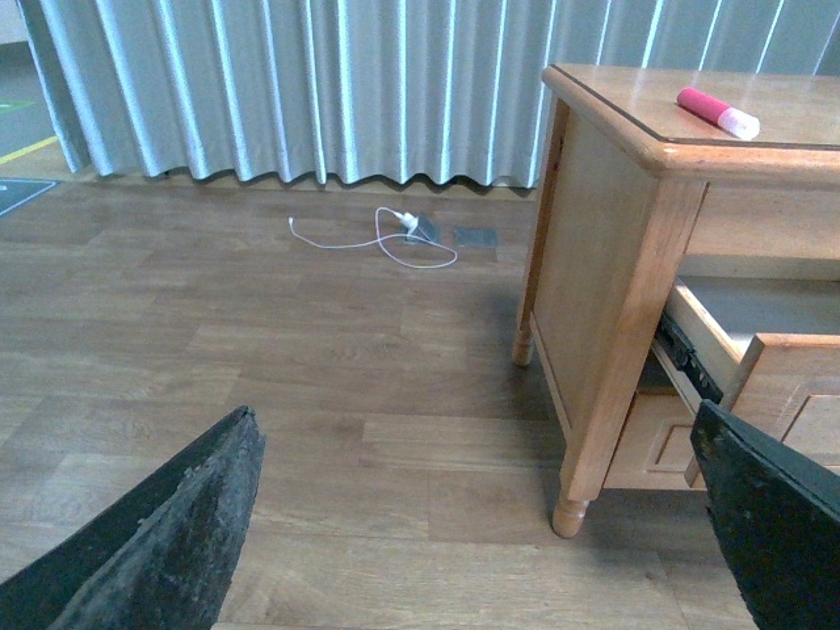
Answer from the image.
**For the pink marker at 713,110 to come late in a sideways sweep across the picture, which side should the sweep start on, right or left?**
left

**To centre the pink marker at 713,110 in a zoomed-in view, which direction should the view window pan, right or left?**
right

